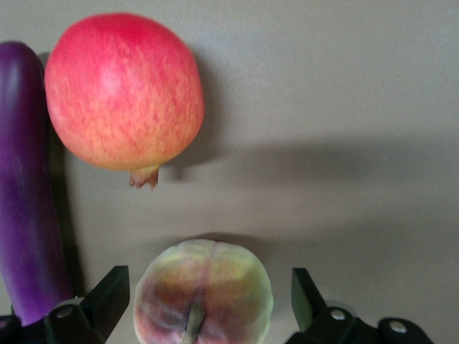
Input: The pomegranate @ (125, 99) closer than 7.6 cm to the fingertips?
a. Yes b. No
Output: b. No
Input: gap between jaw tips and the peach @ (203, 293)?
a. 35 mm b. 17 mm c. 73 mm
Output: b. 17 mm
